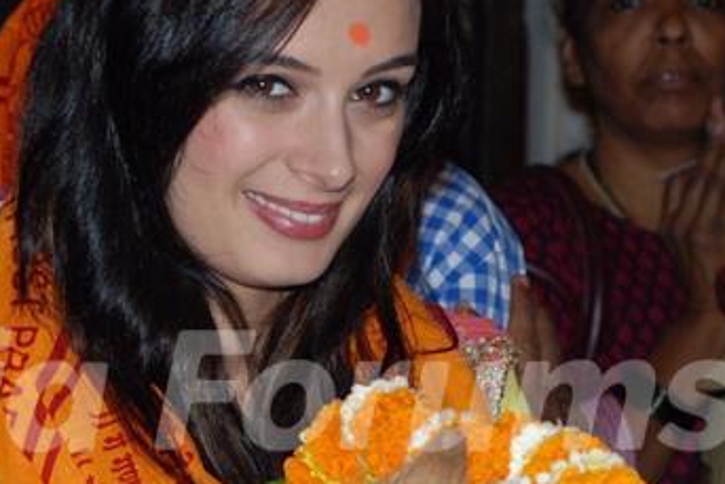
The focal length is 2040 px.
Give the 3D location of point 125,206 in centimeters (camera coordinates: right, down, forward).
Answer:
(-29, -4, 251)

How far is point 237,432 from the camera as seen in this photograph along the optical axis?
2526 mm

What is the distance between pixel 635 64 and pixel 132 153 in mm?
2095

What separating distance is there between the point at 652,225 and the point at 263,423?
72.8 inches

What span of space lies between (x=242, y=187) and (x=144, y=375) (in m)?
0.27

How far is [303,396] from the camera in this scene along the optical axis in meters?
2.61

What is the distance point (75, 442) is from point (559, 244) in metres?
1.79

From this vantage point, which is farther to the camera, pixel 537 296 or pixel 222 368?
pixel 537 296

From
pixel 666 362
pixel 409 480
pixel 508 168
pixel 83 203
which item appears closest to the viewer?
pixel 409 480

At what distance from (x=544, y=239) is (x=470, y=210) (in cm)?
70

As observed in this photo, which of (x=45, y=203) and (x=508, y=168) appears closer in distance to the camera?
(x=45, y=203)

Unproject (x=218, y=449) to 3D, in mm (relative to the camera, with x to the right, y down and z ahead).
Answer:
(-177, 256, 2514)

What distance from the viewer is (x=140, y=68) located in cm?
241

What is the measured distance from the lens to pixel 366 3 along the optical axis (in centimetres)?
241

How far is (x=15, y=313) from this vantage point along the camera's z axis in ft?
8.17

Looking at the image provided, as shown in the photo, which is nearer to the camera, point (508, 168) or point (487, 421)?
point (487, 421)

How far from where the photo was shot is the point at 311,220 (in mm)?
2435

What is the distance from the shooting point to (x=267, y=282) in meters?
2.46

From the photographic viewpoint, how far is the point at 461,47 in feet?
8.81

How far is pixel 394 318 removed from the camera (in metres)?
2.69

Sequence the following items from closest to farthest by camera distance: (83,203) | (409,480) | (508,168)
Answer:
(409,480) < (83,203) < (508,168)

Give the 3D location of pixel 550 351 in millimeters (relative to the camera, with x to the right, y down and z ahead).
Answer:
(322, 189, 3541)

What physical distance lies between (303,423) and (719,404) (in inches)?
36.5
